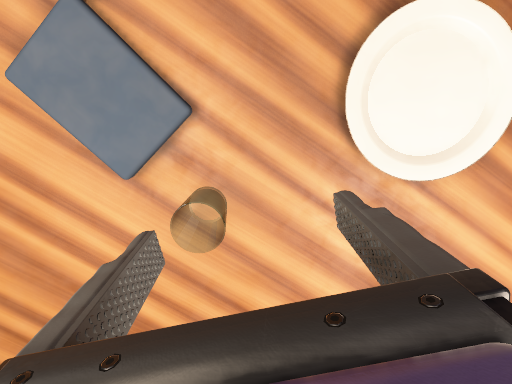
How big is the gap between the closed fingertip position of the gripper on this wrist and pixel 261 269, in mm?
320

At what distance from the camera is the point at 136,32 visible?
39.0 centimetres

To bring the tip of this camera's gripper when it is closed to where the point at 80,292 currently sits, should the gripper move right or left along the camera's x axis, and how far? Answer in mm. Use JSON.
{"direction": "left", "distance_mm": 67}

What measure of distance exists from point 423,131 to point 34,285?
2.141ft

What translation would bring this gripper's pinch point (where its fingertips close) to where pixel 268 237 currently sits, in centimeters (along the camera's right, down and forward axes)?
(2.5, 4.9, 28.8)

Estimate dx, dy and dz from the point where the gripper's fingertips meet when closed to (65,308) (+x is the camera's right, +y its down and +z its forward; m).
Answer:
(-0.067, 0.022, -0.071)

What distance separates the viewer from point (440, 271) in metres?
0.088

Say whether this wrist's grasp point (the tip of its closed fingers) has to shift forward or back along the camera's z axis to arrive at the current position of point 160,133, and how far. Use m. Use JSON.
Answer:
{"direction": "forward", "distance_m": 0.213}

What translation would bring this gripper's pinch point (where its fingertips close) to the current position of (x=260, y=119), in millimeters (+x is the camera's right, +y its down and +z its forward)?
(12, -126, 239)

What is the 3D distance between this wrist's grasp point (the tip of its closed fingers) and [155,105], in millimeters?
275

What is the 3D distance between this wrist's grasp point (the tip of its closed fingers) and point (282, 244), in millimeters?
302

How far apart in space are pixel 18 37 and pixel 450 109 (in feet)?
1.947

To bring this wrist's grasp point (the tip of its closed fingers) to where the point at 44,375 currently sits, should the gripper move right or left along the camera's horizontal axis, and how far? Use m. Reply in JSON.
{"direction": "left", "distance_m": 0.042}

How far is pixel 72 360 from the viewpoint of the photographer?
69mm

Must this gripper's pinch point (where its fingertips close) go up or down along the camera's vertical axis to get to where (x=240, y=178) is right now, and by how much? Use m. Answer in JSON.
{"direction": "up", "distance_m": 0.043}

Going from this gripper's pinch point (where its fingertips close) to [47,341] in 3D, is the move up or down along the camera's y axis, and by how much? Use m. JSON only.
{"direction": "down", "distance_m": 0.025}

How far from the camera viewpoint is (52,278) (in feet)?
1.582

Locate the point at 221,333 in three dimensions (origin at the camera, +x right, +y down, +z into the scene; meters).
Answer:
(-0.008, 0.032, 0.067)

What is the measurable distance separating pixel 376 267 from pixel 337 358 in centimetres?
7.8

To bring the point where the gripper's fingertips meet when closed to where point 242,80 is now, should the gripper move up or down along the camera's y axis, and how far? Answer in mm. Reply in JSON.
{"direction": "up", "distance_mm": 177}
